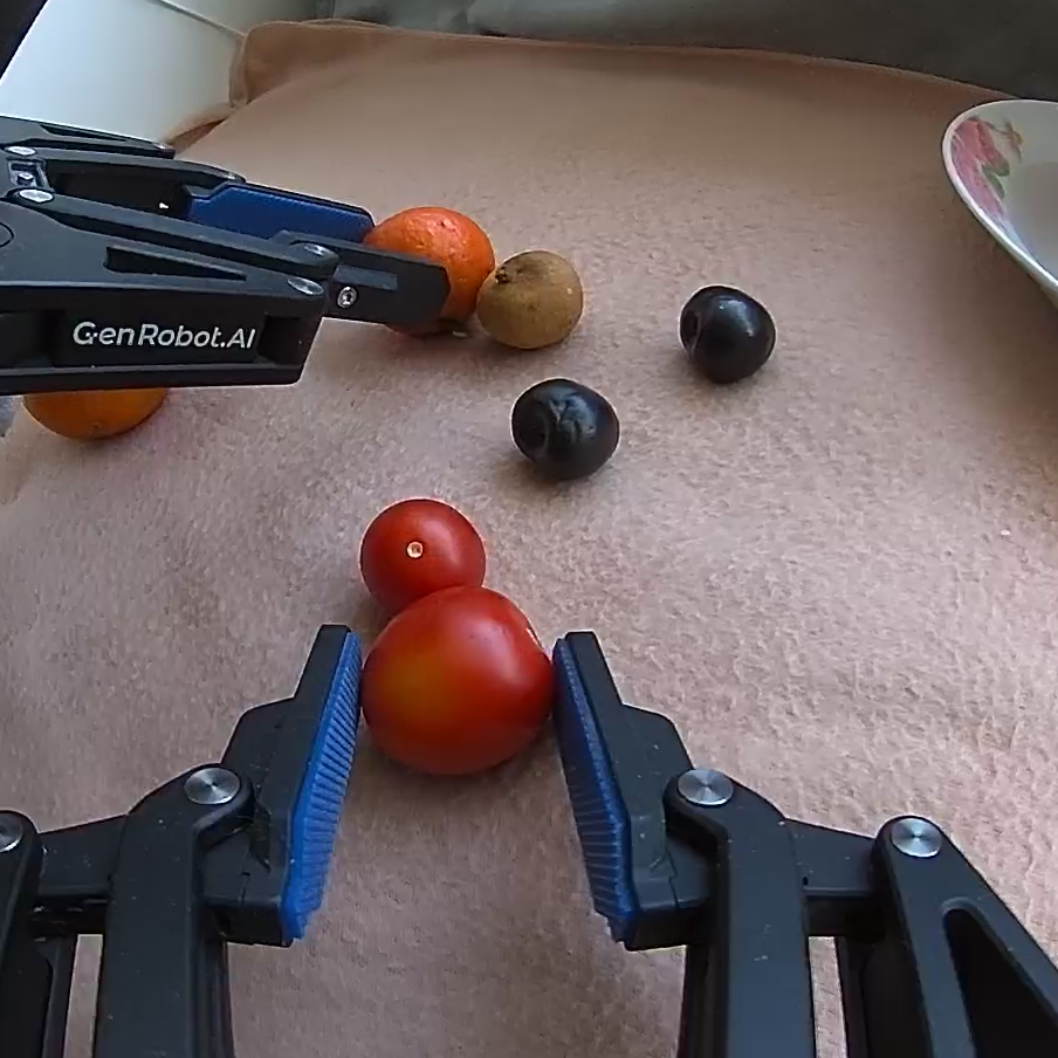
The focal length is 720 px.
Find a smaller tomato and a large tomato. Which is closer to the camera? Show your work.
Smaller tomato: at (420, 549), depth ≈ 13.5 cm
Large tomato: at (459, 677), depth ≈ 10.9 cm
Depths: 10.9 < 13.5
Closer: large tomato
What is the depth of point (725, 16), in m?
0.27
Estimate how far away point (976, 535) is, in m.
0.12
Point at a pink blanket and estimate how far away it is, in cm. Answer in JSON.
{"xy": [941, 570], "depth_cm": 12.2}
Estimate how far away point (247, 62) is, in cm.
41.7
